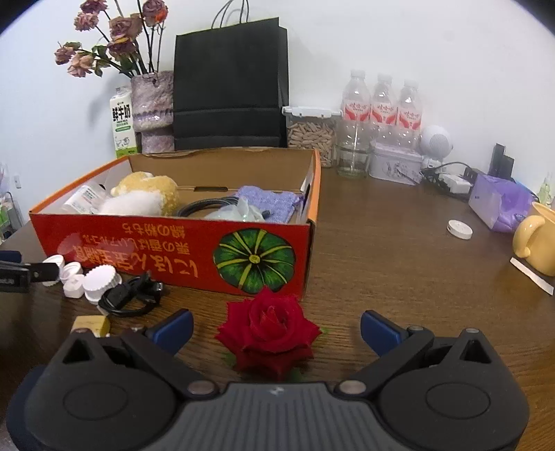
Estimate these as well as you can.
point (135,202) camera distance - 244mm.
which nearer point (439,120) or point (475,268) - Point (475,268).
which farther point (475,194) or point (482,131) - Point (482,131).
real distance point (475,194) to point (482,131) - 282mm.
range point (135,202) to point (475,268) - 392mm.
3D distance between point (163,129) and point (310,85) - 373mm.
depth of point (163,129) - 544mm.
